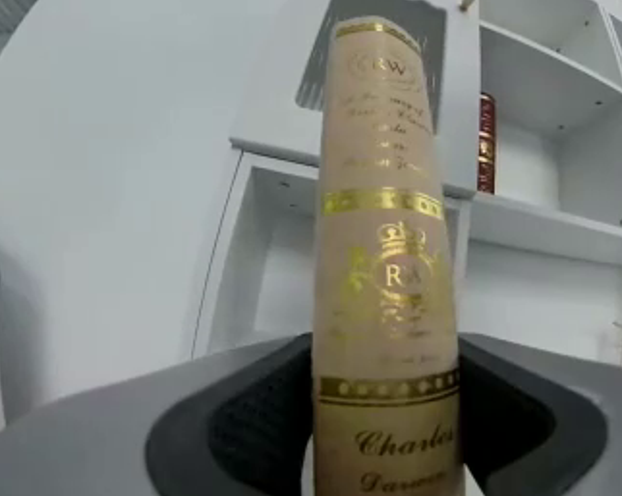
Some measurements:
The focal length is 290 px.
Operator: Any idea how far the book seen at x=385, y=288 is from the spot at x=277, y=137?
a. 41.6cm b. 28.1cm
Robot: b.
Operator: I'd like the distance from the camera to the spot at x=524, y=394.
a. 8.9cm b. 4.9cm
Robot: b.
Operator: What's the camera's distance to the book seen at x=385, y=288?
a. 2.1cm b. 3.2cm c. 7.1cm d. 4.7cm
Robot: c.
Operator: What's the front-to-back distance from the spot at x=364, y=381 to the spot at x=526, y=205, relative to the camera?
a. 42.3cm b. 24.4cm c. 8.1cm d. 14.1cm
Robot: b.
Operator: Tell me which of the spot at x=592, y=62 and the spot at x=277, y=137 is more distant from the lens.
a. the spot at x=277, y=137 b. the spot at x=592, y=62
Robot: b.
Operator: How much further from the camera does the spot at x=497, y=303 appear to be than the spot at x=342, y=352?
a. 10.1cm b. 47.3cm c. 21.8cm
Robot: b.
